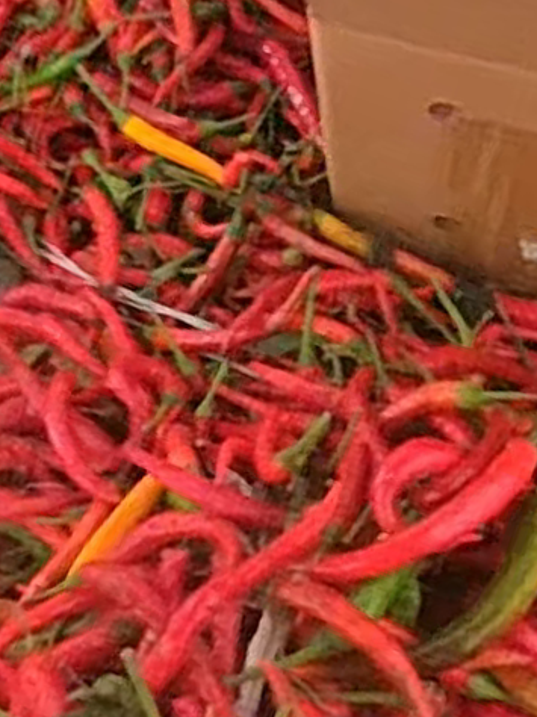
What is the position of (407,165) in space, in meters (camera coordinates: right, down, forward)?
(0.055, -0.077, 0.394)

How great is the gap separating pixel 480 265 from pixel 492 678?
0.210 m

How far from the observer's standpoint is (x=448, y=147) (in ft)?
1.205

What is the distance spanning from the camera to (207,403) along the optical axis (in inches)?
15.18

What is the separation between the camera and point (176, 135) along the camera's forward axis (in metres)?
0.477

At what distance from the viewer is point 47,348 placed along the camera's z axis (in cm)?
42.8

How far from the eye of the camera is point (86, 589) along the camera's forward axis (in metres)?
0.316

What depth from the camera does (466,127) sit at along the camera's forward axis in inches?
13.74

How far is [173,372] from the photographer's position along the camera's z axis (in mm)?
400

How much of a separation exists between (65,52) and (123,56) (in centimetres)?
3.5

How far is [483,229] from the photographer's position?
0.418 meters

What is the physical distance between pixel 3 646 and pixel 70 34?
0.326 meters

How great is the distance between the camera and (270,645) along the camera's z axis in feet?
0.923

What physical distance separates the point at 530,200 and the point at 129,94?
204mm

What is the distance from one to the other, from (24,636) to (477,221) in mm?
240

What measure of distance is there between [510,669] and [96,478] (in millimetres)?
154

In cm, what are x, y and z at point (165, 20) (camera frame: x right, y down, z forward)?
(-5.1, -16.7, 48.0)

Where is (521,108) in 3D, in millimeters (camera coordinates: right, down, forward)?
(84, -83, 330)
